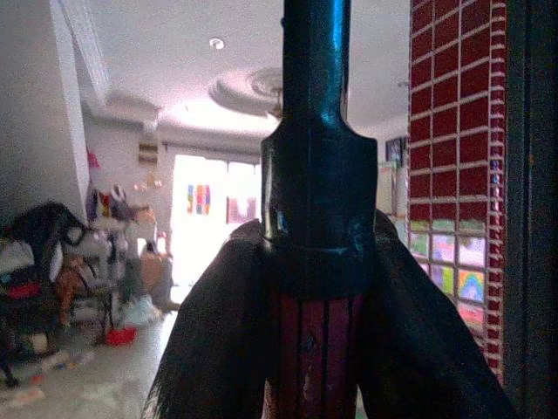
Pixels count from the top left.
**Which is the closer of the two, the surface at column 316, row 249 or the surface at column 430, row 52?**
the surface at column 316, row 249

**How far do you reckon the surface at column 482, row 29 is from the surface at column 430, row 52? Roughly is fine. Say it as you would aloud.**
four inches

**Guess how far the surface at column 511, row 89 is from the lens. Roughly is fine. Say it as you would aloud.**
twenty inches

**Between the surface at column 330, row 97 and the surface at column 511, row 89, what's the distance? Roughly is fine. Say it as you would aloud.**
twenty-two inches

**Determine whether the surface at column 518, row 388 is located at a distance greater than 10 inches from the camera. True or false?**
true

**What depth does the camera see the surface at column 482, row 29 at? Roughly is fine. Say it as you would aloud.**
twenty inches

